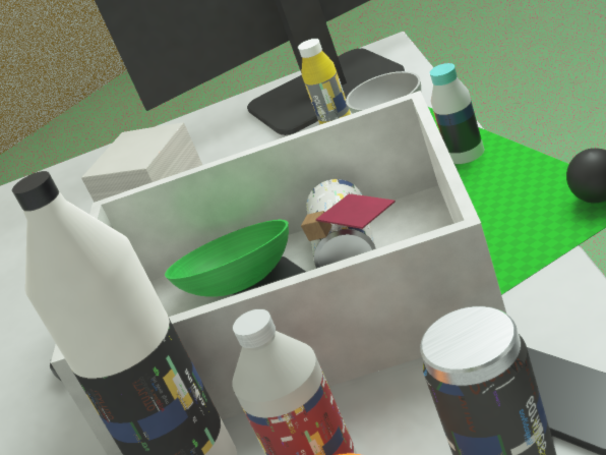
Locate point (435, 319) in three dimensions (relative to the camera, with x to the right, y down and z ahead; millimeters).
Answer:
(120, 83, 858)

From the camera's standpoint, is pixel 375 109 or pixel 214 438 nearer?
pixel 214 438

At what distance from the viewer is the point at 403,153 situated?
1.09m

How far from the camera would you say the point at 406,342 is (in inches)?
34.21

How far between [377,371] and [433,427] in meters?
0.10

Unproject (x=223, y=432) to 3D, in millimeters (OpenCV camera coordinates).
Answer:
(-70, 179, 834)

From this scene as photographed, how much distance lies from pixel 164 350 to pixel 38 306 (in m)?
0.10

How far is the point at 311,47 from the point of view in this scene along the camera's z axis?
50.90 inches

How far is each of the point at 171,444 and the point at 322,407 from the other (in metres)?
0.14

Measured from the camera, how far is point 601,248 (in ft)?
7.44

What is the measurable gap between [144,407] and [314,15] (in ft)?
2.56

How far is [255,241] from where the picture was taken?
110.5 cm

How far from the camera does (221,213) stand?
1.12m

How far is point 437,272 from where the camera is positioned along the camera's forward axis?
833 mm

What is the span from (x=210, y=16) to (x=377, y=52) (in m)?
0.31

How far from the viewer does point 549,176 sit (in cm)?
106.0

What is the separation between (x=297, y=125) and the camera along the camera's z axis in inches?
54.27

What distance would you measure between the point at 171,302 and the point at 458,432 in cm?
50.5

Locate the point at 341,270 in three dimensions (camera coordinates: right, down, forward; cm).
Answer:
(3.3, 3.7, 82.5)
